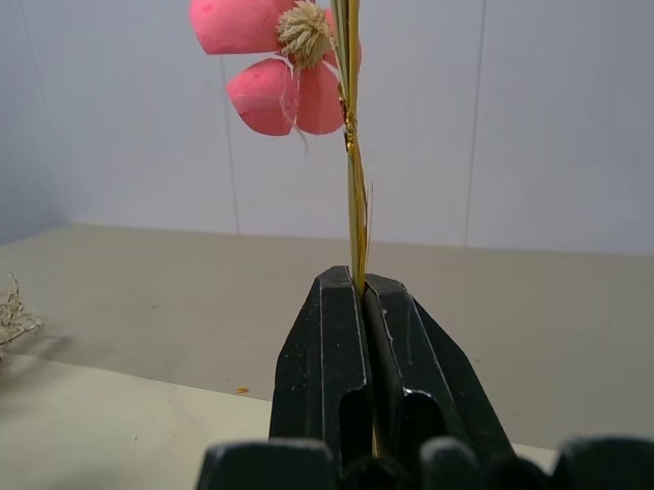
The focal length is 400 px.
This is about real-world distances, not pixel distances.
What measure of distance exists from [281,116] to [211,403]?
0.278 m

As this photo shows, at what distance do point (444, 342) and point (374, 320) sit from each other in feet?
0.042

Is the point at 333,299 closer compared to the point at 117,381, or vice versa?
the point at 333,299

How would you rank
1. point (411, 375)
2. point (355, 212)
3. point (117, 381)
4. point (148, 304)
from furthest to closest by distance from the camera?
point (148, 304) > point (117, 381) > point (355, 212) > point (411, 375)

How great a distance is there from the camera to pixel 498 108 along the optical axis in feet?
1.865

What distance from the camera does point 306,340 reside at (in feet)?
0.224

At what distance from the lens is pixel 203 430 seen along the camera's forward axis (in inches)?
11.58

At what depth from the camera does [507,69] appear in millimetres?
552

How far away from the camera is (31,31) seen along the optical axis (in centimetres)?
75.1

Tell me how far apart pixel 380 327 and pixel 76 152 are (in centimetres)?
91.1

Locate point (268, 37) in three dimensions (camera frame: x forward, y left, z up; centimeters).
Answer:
(10.1, 1.4, 5.3)

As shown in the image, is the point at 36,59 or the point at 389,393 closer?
the point at 389,393

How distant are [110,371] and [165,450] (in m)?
0.135

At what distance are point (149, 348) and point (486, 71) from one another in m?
0.555

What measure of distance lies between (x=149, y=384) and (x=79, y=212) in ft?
2.089

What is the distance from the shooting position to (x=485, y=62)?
556 mm

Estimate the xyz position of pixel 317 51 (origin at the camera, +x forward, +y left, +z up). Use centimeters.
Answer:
(10.6, 0.2, 5.1)

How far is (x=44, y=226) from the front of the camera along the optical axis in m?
0.865

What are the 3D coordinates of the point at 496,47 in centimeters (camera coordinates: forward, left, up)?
(54.8, -23.6, 27.3)

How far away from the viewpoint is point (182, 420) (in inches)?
11.99

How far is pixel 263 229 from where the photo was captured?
0.733 m

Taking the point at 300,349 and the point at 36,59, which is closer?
the point at 300,349

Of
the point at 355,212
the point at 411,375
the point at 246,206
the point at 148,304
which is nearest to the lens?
the point at 411,375
